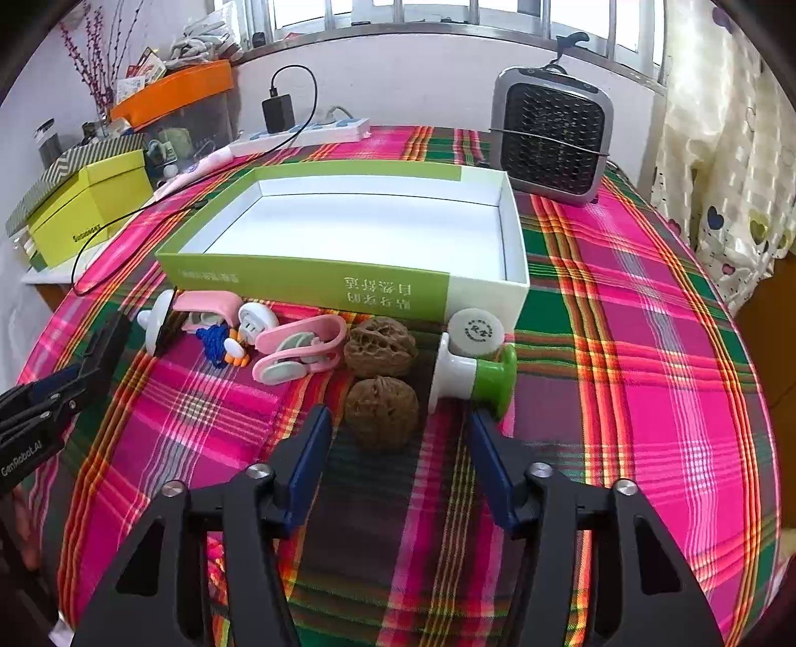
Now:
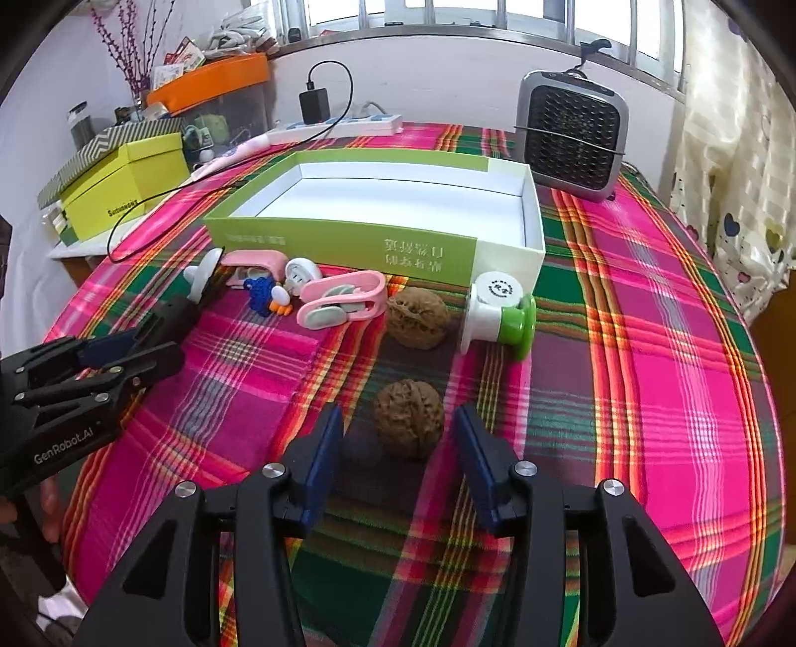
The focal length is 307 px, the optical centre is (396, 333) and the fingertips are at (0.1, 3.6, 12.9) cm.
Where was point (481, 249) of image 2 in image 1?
[455, 284]
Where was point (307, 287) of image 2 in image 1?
[261, 337]
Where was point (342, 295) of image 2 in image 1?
[300, 348]
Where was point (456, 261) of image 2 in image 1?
[427, 298]
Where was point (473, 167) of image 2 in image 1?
[445, 177]
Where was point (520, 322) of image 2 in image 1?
[499, 376]
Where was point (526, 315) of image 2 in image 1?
[505, 369]
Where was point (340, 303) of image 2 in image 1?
[298, 356]
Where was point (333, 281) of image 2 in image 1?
[289, 330]
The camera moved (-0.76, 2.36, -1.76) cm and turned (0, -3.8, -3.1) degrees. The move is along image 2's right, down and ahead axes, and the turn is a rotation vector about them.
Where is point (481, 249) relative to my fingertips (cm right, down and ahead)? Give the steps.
In image 1: (455, 284)
Lens distortion: too large to triangulate
Depth by eye ≈ 15.1 cm
Right of the camera ≈ 4.4 cm
Down from the camera ≈ -4.4 cm
Offset = (right, down, depth) - fingertips = (4.4, -4.4, 15.1) - (0.1, 3.6, 12.9) = (4.3, -8.0, 2.2) cm
Between the fingers? no
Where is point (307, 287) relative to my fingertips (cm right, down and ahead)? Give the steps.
In image 1: (261, 337)
Lens distortion: small
Corrected for the turn = (261, 337) rotated by (0, 3.8, 3.1) degrees = (285, 330)
Parallax in y = 330 - 287 = 43 px
Pixels from centre = 330 - 333 = -3 px
Depth = (focal length × move down - pixels from centre × move ahead) / parallax = (307 × 2.36 - (-3) × (-1.76)) / 43 = (724.52 - 5.28) / 43 = 719.24 / 43 = 16.7 cm
Right of the camera ≈ -5.0 cm
Down from the camera ≈ -2.6 cm
Offset = (right, down, depth) - fingertips = (-5.0, -2.6, 16.7) - (0.1, 3.6, 12.9) = (-5.1, -6.2, 3.8) cm
Between the fingers? no
